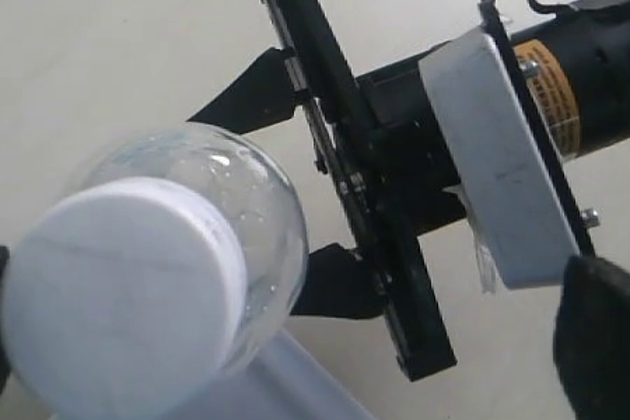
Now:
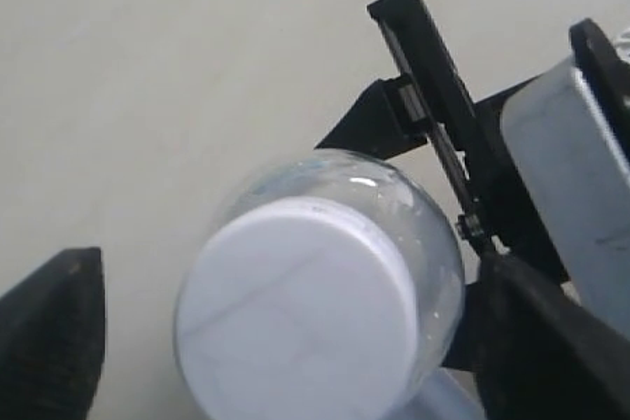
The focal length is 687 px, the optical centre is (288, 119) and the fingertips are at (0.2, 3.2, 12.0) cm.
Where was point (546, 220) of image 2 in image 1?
[457, 160]
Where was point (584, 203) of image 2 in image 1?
[489, 145]
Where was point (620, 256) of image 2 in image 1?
[515, 188]
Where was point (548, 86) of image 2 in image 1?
[463, 48]
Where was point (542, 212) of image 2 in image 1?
[454, 153]
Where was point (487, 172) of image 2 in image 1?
[371, 136]
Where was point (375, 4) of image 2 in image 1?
out of view
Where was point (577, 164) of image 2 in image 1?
[486, 112]
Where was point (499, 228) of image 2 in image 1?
[381, 184]
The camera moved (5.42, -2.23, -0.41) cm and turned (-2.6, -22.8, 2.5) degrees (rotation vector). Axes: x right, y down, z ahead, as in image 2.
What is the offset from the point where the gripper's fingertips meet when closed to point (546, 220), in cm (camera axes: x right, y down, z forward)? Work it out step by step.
Match in image 1: (457, 160)
Lens distortion: small
With the camera's turn undone = (457, 160) rotated by (2.6, 22.8, -2.5) degrees = (799, 118)
Disparity in x = 799 - 546 = 253 px
Pixels from centre = 799 - 288 = 511 px
Depth = (focal length * move right - pixels from centre * move ahead) / disparity = (687 * 5.42 - 511 * (-0.41)) / 253 = (3723.54 - (-209.51)) / 253 = 3933.05 / 253 = 15.5 cm
Right of the camera = (x - centre x) * depth / focal length = (546 - 288) * 15.5 / 687 = 5.8 cm
Down from the camera = (y - centre y) * depth / focal length = (220 - 119) * 15.5 / 687 = 2.3 cm
Offset = (right, down, depth) - fingertips = (5.8, 2.3, 15.5) - (0.2, 3.2, 12.0) = (5.6, -0.9, 3.5) cm
Between the fingers? no
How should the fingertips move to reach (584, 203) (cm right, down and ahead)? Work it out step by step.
Match in image 1: (489, 145)
Lens distortion: small
With the camera's turn undone = (489, 145) rotated by (2.6, 22.8, -2.5) degrees = (847, 98)
Disparity in x = 847 - 584 = 263 px
Pixels from centre = 847 - 288 = 559 px
Depth = (focal length * move right - pixels from centre * move ahead) / disparity = (687 * 5.42 - 559 * (-0.41)) / 263 = (3723.54 - (-229.19)) / 263 = 3952.73 / 263 = 15.0 cm
Right of the camera = (x - centre x) * depth / focal length = (584 - 288) * 15.0 / 687 = 6.5 cm
Down from the camera = (y - centre y) * depth / focal length = (203 - 119) * 15.0 / 687 = 1.8 cm
Offset = (right, down, depth) - fingertips = (6.5, 1.8, 15.0) - (0.2, 3.2, 12.0) = (6.3, -1.4, 3.0) cm
Between the fingers? no
